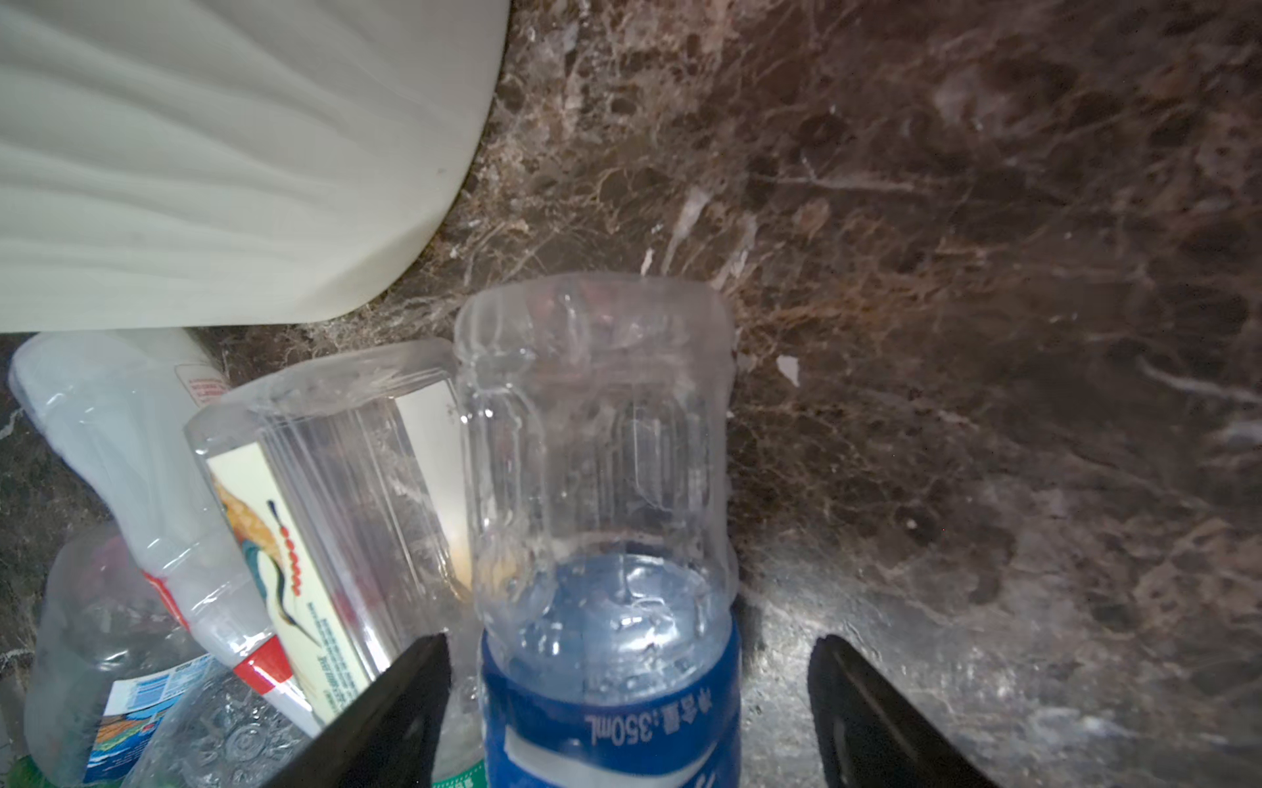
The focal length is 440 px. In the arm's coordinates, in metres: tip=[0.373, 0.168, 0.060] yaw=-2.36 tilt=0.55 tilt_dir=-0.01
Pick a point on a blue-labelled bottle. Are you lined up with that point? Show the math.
Blue-labelled bottle: pixel (654, 647)
Where the gripper would land: (627, 657)
Error right in the picture: about 0.008 m
Error up in the picture: about 0.009 m
Picture right, in the arm's axes = (cos(yaw), sin(yaw)) = (cos(-2.36), sin(-2.36)) = (-0.710, -0.704)
Picture up, in the arm's axes = (-sin(yaw), cos(yaw)) = (0.704, -0.710)
Move = error right * picture right + error up * picture up = 0.008 * (-0.710, -0.704) + 0.009 * (0.704, -0.710) = (0.001, -0.012) m
Goal = tip + move = (0.373, 0.168) + (0.001, -0.012) = (0.374, 0.156) m
Distance to move = sqrt(0.001^2 + (-0.012)^2) = 0.012 m
Lined up (within 0.02 m)? 0.012 < 0.02, so yes
